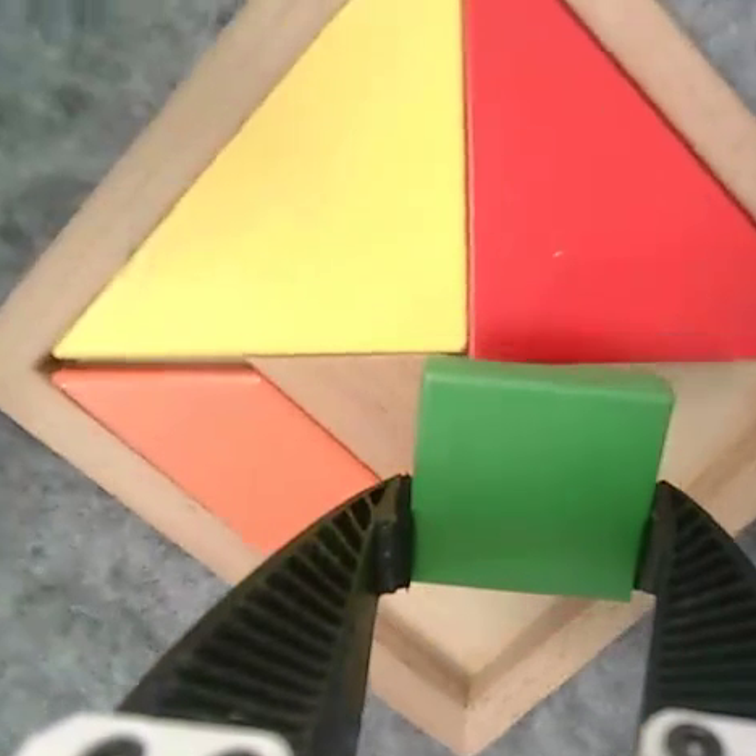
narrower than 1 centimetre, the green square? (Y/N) N
